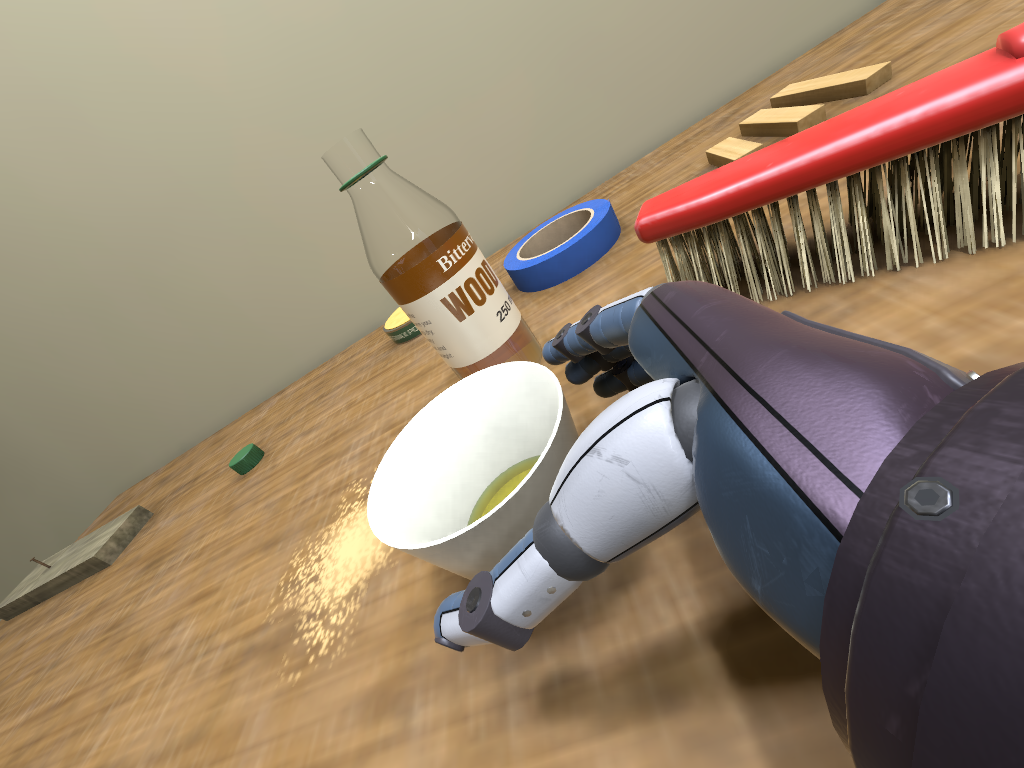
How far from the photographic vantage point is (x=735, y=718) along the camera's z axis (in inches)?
4.23

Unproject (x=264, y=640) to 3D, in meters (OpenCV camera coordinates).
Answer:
(-0.136, 0.141, 0.231)

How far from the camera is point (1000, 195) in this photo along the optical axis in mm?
158

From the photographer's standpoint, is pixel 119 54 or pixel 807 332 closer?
pixel 807 332

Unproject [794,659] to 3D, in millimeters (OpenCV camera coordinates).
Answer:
(73, 72, 110)

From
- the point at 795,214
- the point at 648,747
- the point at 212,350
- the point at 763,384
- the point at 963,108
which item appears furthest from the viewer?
the point at 212,350

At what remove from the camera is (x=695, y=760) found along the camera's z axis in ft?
0.347

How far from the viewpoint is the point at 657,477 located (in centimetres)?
7.3

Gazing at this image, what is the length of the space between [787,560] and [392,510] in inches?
5.62

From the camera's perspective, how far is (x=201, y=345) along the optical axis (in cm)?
61.7

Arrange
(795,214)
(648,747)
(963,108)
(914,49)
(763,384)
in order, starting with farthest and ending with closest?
(914,49)
(795,214)
(963,108)
(648,747)
(763,384)

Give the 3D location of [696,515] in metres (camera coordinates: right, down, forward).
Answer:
(0.066, 0.047, 0.152)

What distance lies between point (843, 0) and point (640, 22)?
0.748 ft

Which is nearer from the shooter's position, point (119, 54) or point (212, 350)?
point (119, 54)

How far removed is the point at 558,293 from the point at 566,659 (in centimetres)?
27.5

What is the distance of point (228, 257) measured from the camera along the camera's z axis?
55.6 cm

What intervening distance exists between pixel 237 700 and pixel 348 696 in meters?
0.080

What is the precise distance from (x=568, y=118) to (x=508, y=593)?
0.553 meters

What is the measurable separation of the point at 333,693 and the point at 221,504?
32.4 cm

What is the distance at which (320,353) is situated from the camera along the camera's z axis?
0.640 meters

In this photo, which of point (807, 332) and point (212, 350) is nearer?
point (807, 332)

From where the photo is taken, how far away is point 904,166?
0.168 meters

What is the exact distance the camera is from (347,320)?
615 mm
